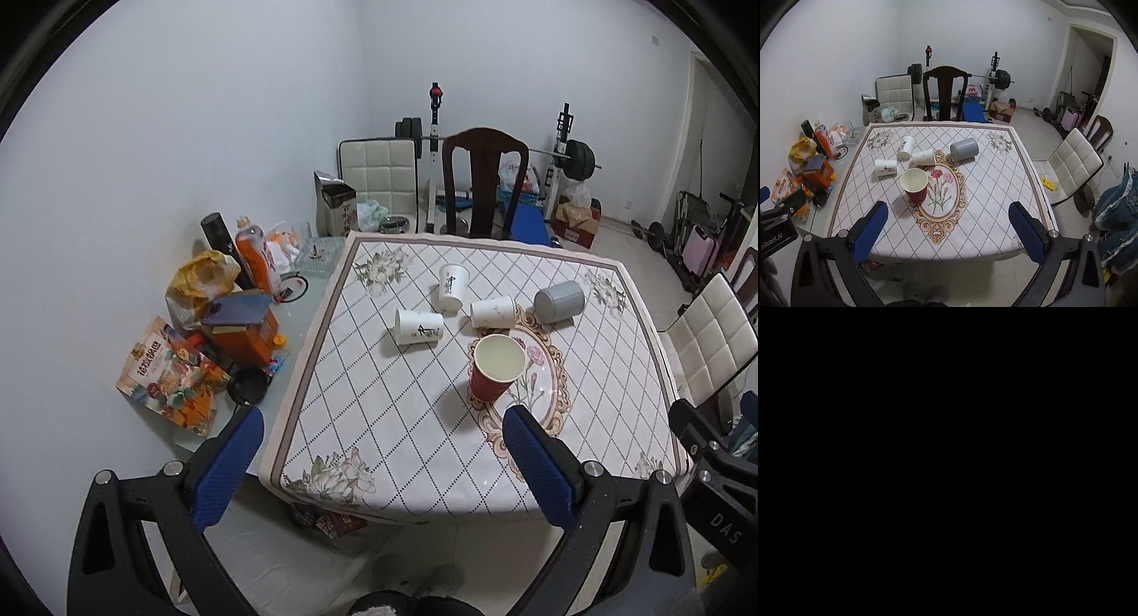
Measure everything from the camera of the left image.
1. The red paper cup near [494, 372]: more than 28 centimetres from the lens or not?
Yes.
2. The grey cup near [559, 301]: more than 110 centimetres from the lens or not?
No.
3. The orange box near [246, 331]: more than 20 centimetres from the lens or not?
Yes.
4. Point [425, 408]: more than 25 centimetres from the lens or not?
Yes.
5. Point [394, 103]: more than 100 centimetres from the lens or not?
Yes.
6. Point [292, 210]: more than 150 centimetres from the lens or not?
No.
